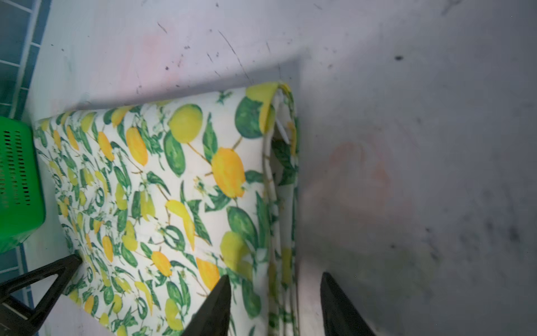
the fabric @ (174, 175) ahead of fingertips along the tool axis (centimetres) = 3.5
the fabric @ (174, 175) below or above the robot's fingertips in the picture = above
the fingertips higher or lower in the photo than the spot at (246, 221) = lower
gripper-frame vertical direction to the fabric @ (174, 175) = up
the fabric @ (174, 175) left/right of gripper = left
